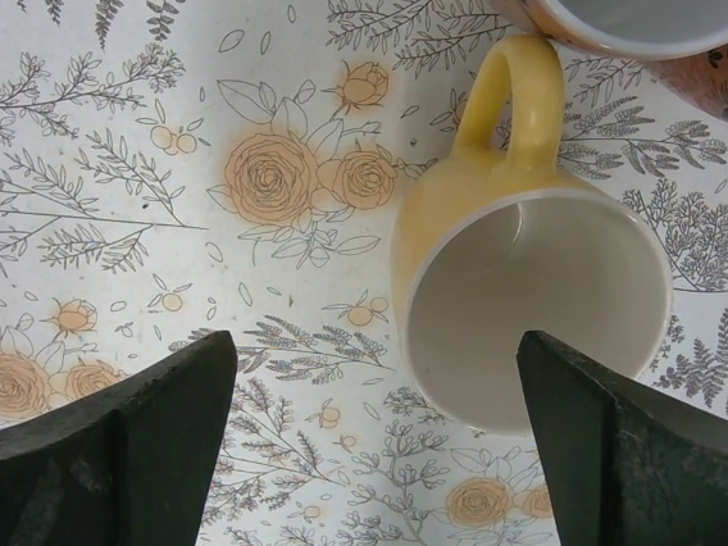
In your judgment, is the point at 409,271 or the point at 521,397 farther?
the point at 521,397

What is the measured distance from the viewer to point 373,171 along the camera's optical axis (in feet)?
0.797

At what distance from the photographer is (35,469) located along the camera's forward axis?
66mm

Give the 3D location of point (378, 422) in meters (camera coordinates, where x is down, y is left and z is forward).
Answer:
(0.080, -0.008, 0.296)

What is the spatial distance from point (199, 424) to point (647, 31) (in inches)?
5.77

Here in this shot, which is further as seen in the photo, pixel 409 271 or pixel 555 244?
pixel 555 244

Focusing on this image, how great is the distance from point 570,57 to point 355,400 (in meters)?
0.191

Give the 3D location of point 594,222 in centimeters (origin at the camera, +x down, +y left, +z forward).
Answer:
(-1.6, -7.3, 17.4)

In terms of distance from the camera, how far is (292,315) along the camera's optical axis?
10.61 inches

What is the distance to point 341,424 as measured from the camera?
296 mm

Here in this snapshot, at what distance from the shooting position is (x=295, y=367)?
0.280 m

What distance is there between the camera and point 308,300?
0.267m

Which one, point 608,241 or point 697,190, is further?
point 697,190

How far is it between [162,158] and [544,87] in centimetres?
16.4

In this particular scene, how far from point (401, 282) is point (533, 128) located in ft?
0.184

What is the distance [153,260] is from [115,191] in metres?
0.034

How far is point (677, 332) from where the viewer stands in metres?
0.280

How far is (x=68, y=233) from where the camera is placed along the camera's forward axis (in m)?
0.249

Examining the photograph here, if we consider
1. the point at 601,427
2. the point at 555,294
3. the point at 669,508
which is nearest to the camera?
the point at 669,508

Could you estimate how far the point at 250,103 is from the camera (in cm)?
23.0

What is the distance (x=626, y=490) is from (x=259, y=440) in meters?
0.240

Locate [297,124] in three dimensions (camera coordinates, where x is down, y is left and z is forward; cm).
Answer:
(-6.2, 2.8, 23.4)

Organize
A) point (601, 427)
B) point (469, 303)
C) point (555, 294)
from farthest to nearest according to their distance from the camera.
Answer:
1. point (469, 303)
2. point (555, 294)
3. point (601, 427)
